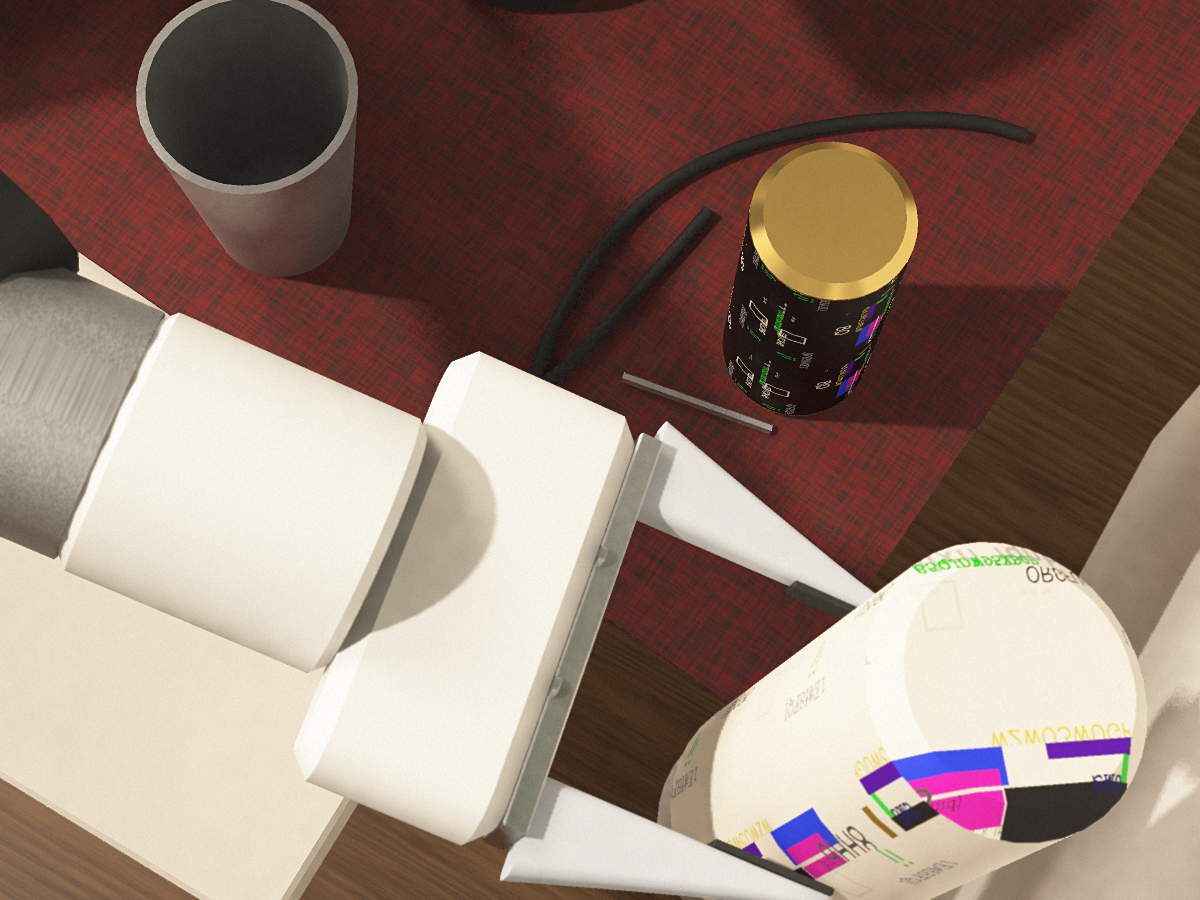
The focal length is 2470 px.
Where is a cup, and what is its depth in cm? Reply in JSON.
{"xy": [256, 127], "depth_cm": 89.2}
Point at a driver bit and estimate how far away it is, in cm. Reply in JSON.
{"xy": [697, 403], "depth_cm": 88.9}
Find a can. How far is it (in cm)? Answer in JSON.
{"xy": [816, 275], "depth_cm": 76.4}
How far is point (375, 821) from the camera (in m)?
1.541
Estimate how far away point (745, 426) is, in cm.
89.0
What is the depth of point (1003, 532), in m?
1.600
